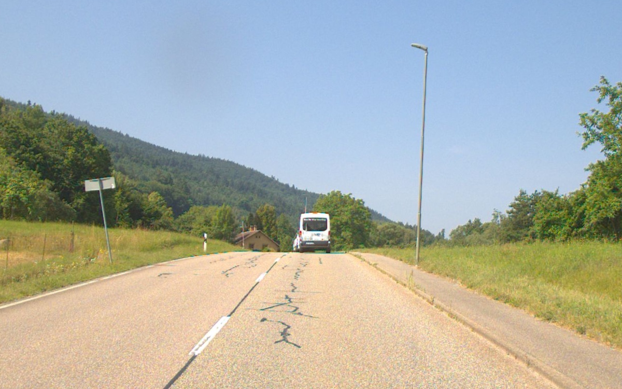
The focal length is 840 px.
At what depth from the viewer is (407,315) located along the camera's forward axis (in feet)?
46.2

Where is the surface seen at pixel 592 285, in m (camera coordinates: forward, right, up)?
(14.73, 5.01, -1.53)

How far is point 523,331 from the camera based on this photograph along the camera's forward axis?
1151 centimetres

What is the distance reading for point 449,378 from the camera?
27.2 feet

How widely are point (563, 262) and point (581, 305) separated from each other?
18.5 ft

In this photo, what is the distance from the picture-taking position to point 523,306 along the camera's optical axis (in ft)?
49.7

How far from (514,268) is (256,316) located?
9.02 metres

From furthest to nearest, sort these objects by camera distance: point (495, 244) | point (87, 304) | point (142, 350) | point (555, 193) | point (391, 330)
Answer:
point (555, 193), point (495, 244), point (87, 304), point (391, 330), point (142, 350)

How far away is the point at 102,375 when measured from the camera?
8.23 m

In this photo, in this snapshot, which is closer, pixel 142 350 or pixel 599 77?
pixel 142 350

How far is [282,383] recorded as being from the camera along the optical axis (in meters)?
7.99

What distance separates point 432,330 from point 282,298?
532 centimetres

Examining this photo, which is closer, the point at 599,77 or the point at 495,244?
the point at 599,77

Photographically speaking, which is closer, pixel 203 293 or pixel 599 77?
pixel 203 293

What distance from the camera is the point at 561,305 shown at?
1352cm

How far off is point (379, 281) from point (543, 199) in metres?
35.5

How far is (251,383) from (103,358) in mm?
2183

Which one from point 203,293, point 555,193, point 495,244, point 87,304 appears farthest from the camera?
point 555,193

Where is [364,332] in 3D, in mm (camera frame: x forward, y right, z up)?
(11817, 765, -1861)

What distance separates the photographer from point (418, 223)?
29987 mm

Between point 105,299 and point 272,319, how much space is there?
14.3 feet

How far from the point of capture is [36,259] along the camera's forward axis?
27.1 metres

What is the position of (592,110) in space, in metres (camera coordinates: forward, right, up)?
(29.15, 9.86, 2.82)
